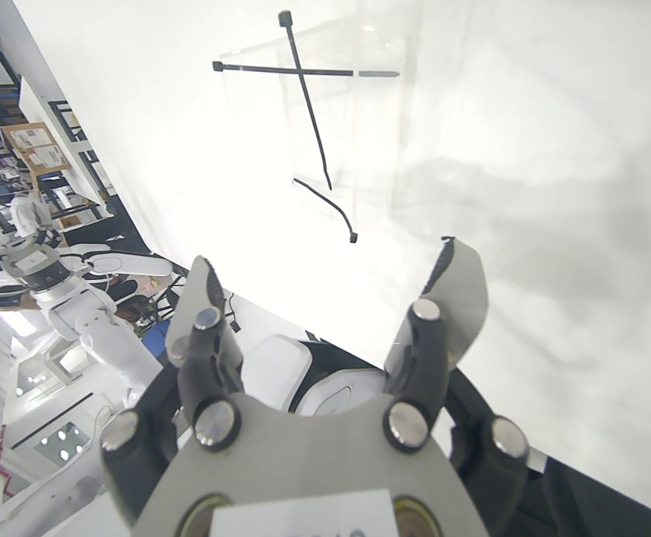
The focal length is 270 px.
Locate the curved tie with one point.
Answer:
[339,208]

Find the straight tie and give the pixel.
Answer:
(254, 69)

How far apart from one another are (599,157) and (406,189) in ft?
0.256

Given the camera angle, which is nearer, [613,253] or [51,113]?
[613,253]

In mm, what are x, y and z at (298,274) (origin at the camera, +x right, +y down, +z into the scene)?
(-27, 4, 272)

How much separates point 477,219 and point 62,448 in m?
6.252

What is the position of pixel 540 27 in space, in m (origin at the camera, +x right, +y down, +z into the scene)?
(0.079, -0.089, 0.087)

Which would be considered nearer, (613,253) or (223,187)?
(613,253)

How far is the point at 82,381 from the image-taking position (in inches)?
163.40

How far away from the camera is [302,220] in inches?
8.83

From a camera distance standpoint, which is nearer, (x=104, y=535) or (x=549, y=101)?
(x=549, y=101)

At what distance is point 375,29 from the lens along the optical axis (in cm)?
11.7

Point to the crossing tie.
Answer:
(317,134)

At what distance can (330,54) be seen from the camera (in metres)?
0.136

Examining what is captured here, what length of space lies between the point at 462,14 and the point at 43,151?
1896 millimetres

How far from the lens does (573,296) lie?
0.413 feet

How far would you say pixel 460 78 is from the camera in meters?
0.108

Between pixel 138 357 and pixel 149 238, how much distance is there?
30.0 centimetres

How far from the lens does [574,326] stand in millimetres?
132

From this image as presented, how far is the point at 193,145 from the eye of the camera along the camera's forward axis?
27.9cm
